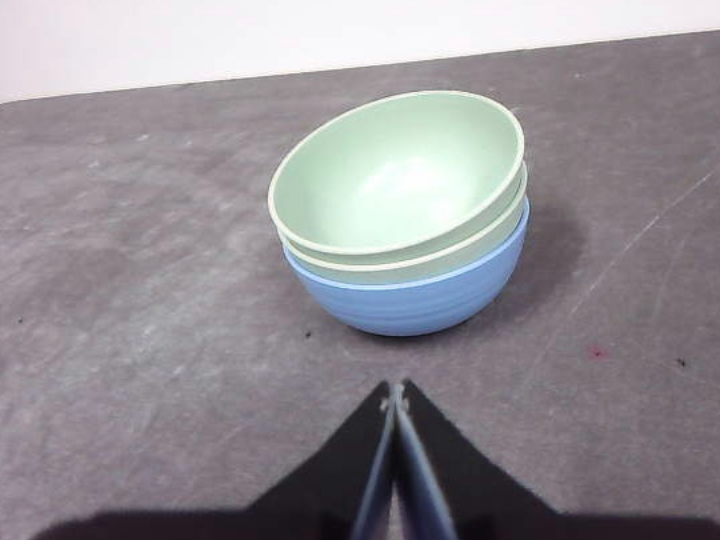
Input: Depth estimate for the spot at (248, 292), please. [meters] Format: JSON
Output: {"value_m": 0.402}
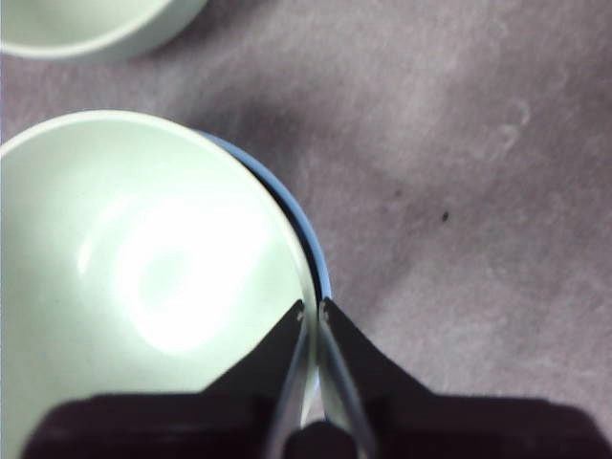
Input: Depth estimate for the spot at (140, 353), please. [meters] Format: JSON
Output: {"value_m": 0.177}
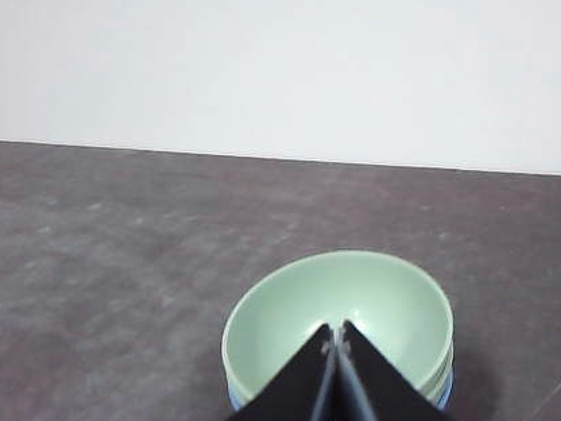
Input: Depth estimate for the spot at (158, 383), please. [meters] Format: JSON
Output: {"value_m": 0.456}
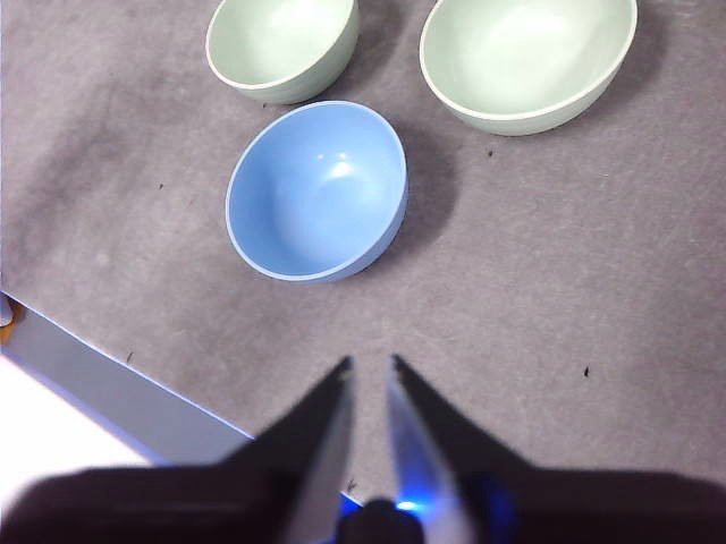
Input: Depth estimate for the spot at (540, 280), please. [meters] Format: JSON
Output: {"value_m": 0.333}
